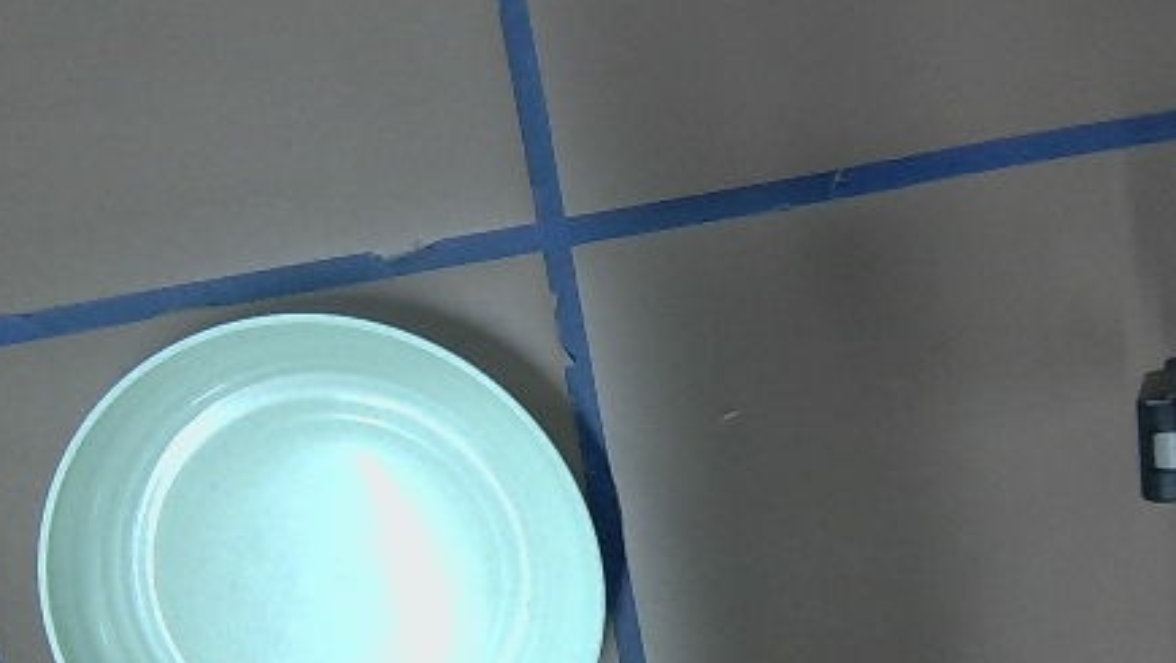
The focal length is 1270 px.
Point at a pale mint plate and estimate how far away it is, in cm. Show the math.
Location: (320, 553)
Opposite edges: (39, 585), (601, 573)
Apparent span = √((601 − 39)² + (585 − 573)²) = 562 px
True span ≈ 19.7 cm
Depth = focal length × true span ÷ apparent span = 1270 × 19.7 ÷ 562 = 44.5 cm
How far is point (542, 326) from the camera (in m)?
0.45
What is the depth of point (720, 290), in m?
0.44
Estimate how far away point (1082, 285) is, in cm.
44.6
